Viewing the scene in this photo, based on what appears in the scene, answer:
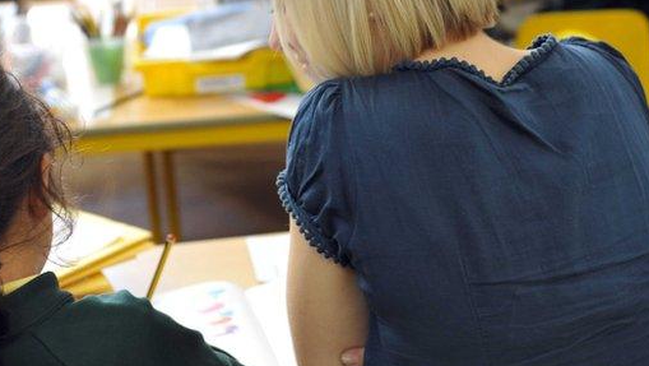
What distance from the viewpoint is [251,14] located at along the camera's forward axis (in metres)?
2.72

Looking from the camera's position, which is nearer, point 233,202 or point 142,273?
point 142,273

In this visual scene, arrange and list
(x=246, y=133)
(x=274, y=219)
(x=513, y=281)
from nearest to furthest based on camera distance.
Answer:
(x=513, y=281) → (x=246, y=133) → (x=274, y=219)

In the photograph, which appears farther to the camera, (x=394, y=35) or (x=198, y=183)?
(x=198, y=183)

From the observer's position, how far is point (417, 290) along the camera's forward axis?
1.14 meters

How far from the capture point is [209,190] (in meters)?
3.98

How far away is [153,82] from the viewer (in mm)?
2568

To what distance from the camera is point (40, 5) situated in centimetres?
342

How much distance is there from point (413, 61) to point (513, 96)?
0.10 meters

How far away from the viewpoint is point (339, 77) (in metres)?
1.21

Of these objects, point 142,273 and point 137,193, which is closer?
point 142,273

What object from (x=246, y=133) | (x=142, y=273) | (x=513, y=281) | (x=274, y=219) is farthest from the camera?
(x=274, y=219)

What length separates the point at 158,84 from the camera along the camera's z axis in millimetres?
2570

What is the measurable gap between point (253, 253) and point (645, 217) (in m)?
0.77

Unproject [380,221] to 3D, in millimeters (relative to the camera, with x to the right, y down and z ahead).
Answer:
(52, 35, 1142)

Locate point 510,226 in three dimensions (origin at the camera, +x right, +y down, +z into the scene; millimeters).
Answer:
(170, 40, 1121)

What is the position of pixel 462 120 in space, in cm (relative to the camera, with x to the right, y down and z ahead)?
(13, -6, 113)

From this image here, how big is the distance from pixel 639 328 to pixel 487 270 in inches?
6.4

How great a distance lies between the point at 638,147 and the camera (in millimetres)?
1195

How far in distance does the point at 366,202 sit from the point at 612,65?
1.00ft

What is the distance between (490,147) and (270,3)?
0.29 meters

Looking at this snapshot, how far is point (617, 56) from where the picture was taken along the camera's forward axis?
4.16 feet

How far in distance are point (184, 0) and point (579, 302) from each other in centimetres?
238
